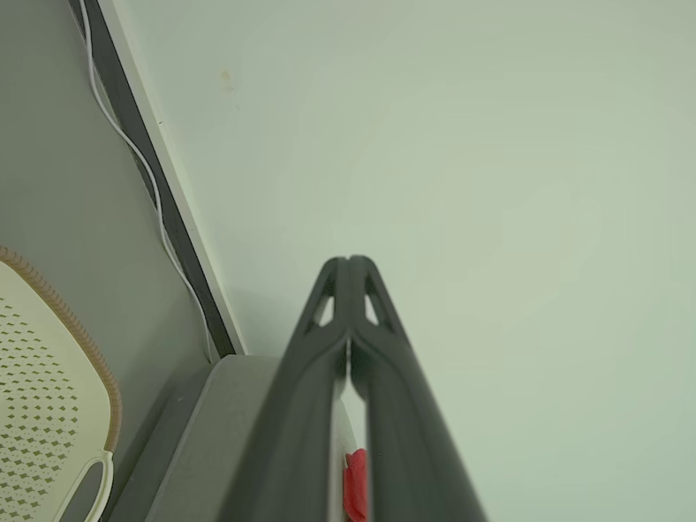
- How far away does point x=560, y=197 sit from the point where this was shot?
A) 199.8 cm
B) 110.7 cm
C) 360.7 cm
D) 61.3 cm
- D) 61.3 cm
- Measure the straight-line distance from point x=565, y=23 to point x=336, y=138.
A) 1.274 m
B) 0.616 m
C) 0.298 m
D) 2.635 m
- C) 0.298 m
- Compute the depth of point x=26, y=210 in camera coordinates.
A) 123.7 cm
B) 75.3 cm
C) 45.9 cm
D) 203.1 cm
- C) 45.9 cm
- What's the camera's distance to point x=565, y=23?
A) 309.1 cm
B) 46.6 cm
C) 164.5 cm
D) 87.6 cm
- B) 46.6 cm
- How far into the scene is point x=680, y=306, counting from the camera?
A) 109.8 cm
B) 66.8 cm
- B) 66.8 cm
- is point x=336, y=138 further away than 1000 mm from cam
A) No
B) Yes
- A) No
